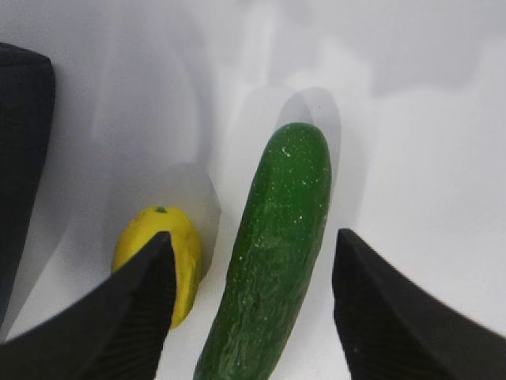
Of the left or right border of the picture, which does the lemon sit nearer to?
left
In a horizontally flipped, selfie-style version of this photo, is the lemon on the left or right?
right
